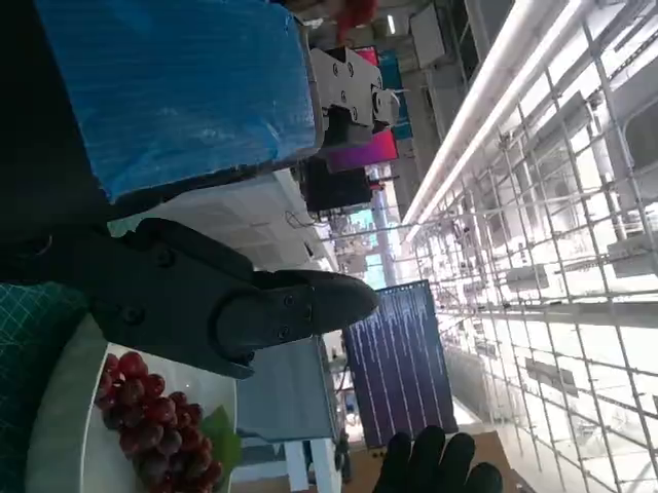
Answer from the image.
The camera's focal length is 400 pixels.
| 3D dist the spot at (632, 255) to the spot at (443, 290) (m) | 2.75 |
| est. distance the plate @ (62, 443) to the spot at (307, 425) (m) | 1.09 |
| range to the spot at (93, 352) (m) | 0.26 |
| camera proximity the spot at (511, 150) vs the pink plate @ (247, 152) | pink plate not visible |
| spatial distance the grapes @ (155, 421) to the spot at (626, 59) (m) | 3.54 |
